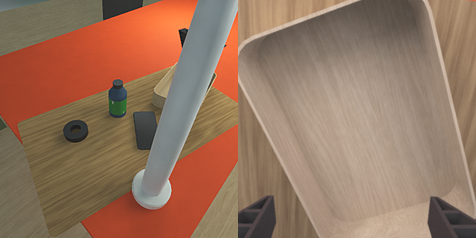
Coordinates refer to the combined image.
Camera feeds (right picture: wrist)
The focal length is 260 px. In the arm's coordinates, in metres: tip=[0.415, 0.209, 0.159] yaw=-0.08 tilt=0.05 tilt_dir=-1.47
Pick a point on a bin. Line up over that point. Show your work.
Bin: pixel (360, 115)
Where the gripper would land: (351, 109)
Offset right in the picture ≈ 0.009 m
Offset up in the picture ≈ -0.005 m
Picture right, in the arm's axes = (cos(yaw), sin(yaw)) = (cos(-0.08), sin(-0.08)) = (0.997, -0.080)
Picture up, in the arm's axes = (-sin(yaw), cos(yaw)) = (0.080, 0.997)
Move = offset right × picture right + offset up × picture up = 0.009 × (0.997, -0.080) + (-0.005) × (0.080, 0.997) = (0.009, -0.006) m
Goal = tip + move = (0.415, 0.209) + (0.009, -0.006) = (0.424, 0.203) m
Distance to move = √(0.009² + (-0.006)²) = 0.011 m
Lined up already (within 0.02 m)? 0.011 < 0.02, so yes
